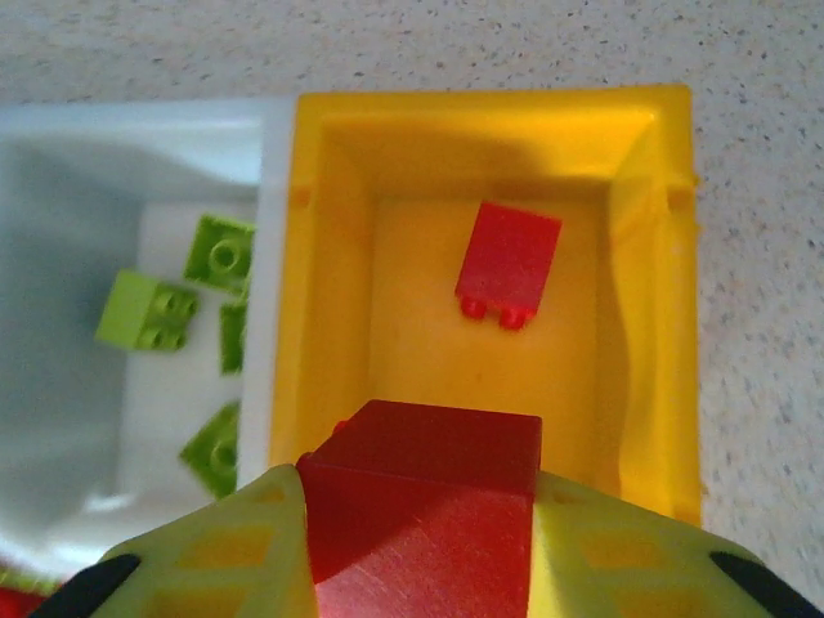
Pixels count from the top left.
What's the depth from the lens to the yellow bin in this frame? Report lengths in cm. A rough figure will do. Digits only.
20
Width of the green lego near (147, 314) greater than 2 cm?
Yes.
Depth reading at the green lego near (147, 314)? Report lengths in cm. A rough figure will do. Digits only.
21
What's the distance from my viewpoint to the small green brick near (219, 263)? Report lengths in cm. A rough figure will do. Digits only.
22
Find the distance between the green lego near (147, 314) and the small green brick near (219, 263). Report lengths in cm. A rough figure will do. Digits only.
4
